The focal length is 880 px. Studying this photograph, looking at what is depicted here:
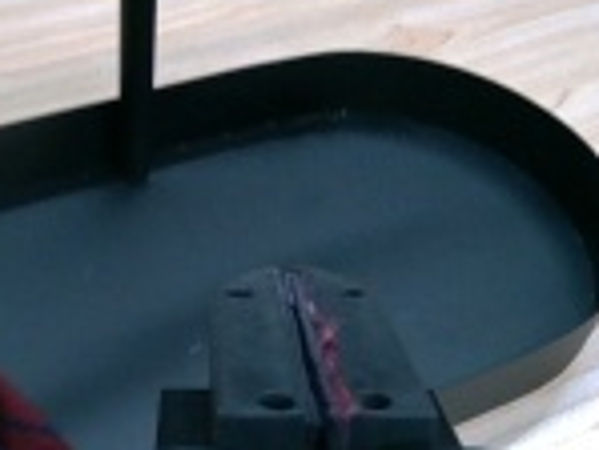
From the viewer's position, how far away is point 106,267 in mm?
294

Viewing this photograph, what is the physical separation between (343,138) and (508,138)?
0.07m

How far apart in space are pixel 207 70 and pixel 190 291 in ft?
0.45

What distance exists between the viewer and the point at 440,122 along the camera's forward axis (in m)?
0.38

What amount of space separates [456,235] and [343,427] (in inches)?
10.28

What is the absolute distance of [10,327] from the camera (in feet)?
0.88

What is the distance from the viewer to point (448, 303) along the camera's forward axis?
30.8cm

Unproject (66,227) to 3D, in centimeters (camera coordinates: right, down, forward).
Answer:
(-8.3, 0.1, 30.5)

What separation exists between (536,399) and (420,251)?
6.9 centimetres

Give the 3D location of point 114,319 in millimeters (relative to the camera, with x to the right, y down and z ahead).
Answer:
(-61, 31, 278)

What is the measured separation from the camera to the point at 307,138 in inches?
14.27

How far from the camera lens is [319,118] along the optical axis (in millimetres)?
372

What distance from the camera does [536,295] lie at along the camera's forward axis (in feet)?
1.04

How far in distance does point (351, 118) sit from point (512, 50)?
0.11 m

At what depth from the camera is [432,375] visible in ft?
0.93

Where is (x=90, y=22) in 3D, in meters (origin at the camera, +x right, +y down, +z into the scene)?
(-0.100, -0.095, 0.412)

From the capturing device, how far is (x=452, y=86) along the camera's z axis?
363 mm

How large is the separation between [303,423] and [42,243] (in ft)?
0.78
